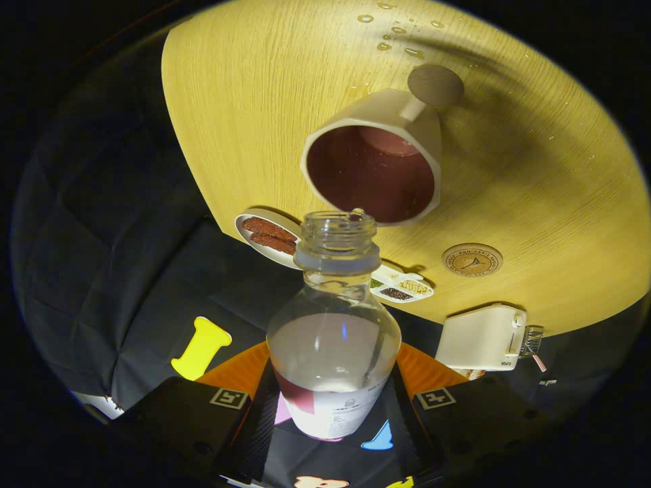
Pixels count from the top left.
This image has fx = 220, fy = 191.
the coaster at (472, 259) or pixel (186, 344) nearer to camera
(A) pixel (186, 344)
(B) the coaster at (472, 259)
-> B
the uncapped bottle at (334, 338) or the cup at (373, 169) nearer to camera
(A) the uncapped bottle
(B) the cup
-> A
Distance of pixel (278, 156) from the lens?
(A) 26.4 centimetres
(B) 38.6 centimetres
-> A
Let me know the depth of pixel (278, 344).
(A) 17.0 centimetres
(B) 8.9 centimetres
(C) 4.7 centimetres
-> B
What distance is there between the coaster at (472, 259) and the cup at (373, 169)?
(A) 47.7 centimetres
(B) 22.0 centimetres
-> B
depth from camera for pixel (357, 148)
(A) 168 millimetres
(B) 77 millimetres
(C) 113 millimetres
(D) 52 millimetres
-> A
